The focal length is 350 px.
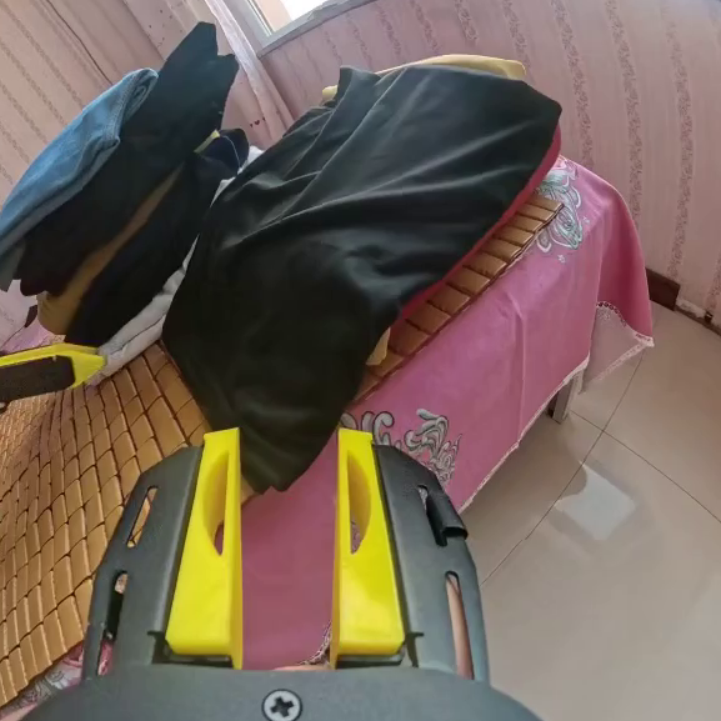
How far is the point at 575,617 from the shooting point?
1.407 feet

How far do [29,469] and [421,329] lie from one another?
44.7 centimetres

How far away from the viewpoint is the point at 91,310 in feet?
0.953

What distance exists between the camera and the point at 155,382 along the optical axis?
287 millimetres

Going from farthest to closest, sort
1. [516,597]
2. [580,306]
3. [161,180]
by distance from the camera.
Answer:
[516,597] → [580,306] → [161,180]

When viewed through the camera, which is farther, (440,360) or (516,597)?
(516,597)

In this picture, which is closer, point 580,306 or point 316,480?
point 316,480

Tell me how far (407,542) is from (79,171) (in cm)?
32.9

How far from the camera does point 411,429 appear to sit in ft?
0.756

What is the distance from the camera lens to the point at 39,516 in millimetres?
214

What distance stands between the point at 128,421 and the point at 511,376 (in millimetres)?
339

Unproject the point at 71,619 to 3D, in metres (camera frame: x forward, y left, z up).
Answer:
(0.137, 0.190, -0.169)

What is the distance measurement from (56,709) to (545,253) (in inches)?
14.24

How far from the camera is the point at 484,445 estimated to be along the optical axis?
1.005ft

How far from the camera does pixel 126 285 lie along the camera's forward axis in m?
0.304

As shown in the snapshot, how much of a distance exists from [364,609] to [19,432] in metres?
0.591

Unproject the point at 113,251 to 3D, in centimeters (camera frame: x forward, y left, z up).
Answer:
(27.9, 22.9, 11.7)

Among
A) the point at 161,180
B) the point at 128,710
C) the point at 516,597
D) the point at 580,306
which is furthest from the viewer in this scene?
the point at 516,597

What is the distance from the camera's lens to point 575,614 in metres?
0.433

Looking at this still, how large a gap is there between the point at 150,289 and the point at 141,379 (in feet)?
0.322

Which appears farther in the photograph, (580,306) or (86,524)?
(580,306)

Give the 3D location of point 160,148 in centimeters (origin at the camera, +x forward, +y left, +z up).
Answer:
(25.7, 16.4, 20.1)

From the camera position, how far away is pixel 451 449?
0.269 m
